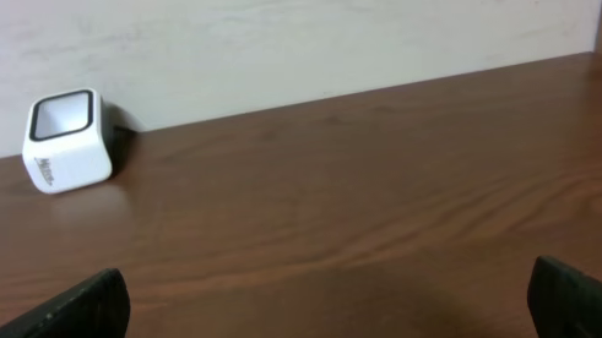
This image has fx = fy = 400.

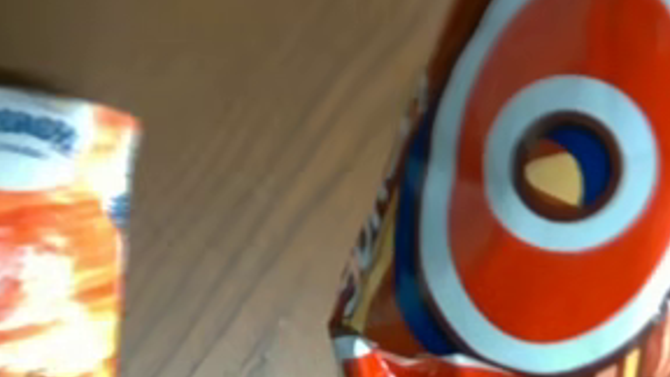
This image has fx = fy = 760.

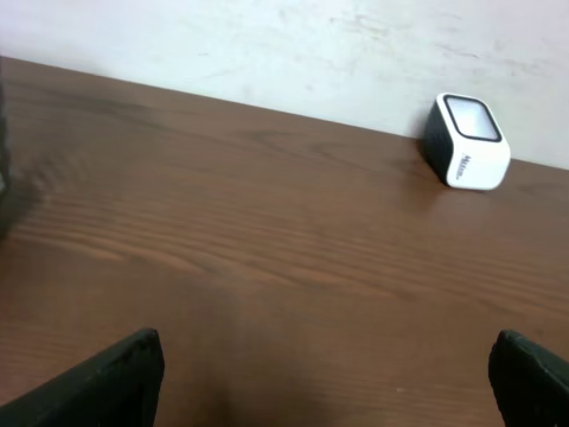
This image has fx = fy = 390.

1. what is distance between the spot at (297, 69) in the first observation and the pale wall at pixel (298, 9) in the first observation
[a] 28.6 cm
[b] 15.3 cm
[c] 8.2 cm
[c]
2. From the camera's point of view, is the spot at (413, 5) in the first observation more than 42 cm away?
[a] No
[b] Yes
[b]
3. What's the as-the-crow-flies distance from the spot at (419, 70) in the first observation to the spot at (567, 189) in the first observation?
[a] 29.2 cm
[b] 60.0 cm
[a]
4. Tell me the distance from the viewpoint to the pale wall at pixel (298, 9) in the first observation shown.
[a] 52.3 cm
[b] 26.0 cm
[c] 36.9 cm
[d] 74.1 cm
[a]
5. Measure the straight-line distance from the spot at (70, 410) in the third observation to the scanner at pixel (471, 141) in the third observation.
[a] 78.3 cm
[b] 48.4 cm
[b]
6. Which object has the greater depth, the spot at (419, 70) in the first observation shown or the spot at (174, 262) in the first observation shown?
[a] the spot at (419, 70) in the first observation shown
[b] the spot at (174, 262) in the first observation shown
[a]
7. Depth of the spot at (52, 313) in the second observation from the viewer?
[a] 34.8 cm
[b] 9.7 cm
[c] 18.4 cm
[c]
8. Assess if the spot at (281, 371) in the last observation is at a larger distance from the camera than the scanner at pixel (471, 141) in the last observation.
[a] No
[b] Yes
[a]
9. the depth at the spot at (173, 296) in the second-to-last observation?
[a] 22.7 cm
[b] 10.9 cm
[a]
